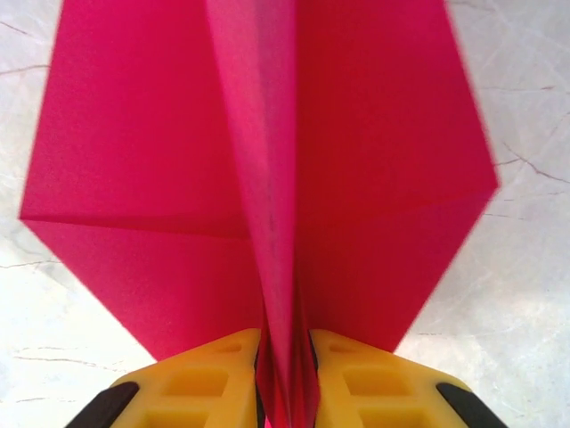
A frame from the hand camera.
the spot at [525, 358]–the magenta-pink paper plane at [374, 143] distance: 8.4 centimeters
depth at the magenta-pink paper plane at [374, 143]: 8.4 centimeters
depth at the spot at [360, 258]: 8.9 centimeters
measured depth of the spot at [236, 268]: 9.0 centimeters
the spot at [319, 307] camera depth: 9.2 centimeters
the spot at [508, 51] distance to camera: 8.3 centimeters
